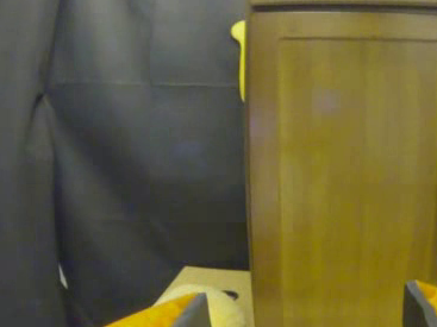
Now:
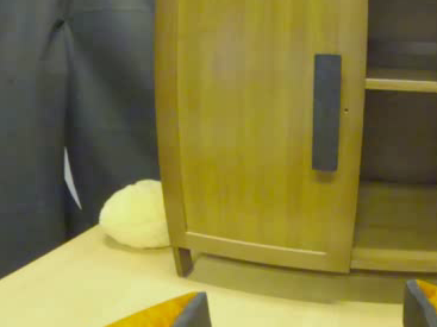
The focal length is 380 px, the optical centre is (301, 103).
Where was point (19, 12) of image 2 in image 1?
out of view
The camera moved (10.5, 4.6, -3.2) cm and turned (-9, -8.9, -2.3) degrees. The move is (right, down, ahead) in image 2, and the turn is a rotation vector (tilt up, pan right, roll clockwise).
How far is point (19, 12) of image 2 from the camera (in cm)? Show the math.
Same point in image 1: out of view, so can't triangulate
Estimated depth: about 45.6 cm
